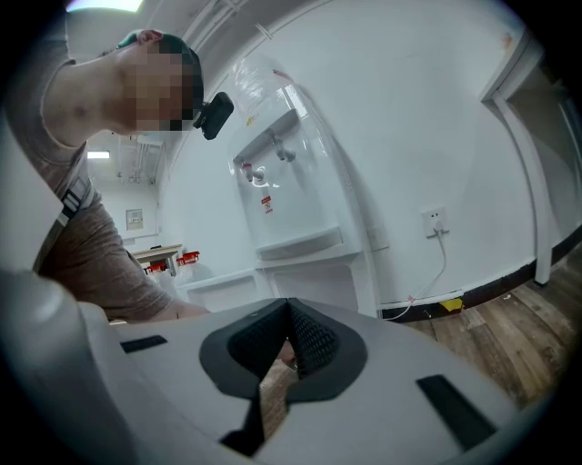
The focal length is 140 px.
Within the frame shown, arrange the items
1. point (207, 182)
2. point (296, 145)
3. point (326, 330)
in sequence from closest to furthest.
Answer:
point (326, 330) → point (296, 145) → point (207, 182)

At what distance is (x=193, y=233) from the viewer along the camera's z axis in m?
1.344

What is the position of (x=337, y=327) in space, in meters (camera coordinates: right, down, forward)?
(0.025, 0.050, 0.060)

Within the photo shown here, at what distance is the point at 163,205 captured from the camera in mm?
2437

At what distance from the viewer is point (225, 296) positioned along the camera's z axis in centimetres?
41.8

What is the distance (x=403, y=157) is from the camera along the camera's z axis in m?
0.362

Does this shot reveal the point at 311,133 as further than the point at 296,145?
No

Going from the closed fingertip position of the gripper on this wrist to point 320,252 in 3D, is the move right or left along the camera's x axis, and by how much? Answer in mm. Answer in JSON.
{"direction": "right", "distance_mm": 68}

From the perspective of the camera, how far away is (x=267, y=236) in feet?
1.244

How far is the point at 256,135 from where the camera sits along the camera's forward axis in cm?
32.4

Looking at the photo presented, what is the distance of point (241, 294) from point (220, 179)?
0.877 metres

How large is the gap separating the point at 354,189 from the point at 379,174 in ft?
0.347

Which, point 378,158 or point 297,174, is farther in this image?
point 378,158

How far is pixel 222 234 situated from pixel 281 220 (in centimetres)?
79.9

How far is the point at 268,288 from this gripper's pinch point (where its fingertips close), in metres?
0.326

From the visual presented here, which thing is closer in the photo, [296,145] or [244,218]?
[296,145]

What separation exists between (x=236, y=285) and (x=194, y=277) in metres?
0.510

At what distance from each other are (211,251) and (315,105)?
1.273m

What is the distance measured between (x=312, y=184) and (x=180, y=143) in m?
2.581

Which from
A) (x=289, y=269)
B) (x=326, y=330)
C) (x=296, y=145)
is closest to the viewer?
(x=326, y=330)

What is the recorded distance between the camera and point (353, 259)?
27.3 centimetres

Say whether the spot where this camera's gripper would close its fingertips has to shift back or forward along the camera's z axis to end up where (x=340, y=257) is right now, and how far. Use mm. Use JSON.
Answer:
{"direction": "forward", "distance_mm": 181}

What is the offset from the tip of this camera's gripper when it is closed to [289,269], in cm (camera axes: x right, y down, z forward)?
(0.6, 5.4, 26.1)

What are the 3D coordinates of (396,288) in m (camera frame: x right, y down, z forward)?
(0.391, 0.214, 0.411)

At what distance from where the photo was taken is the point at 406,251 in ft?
1.280

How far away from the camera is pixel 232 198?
875 mm

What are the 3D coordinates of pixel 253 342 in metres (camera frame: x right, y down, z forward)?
(-0.021, 0.064, 0.064)
